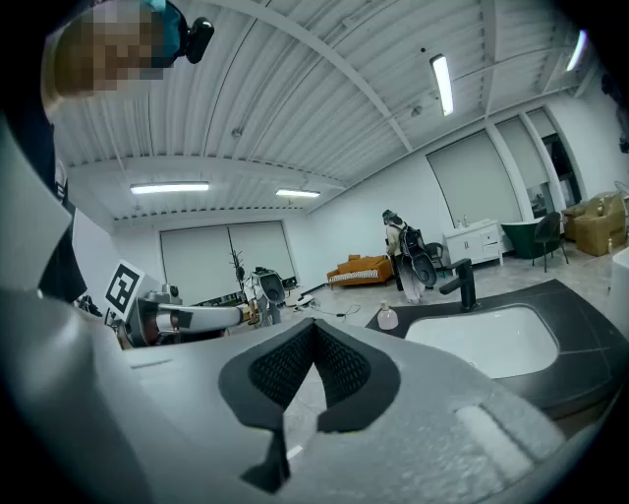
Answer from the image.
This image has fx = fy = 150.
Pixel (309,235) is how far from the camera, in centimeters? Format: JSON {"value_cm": 518.4}
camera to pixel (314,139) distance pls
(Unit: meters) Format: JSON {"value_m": 2.042}
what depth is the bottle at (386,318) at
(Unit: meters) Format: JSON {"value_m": 0.494}
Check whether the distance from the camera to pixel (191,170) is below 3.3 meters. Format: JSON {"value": true}
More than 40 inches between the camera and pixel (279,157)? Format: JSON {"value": true}
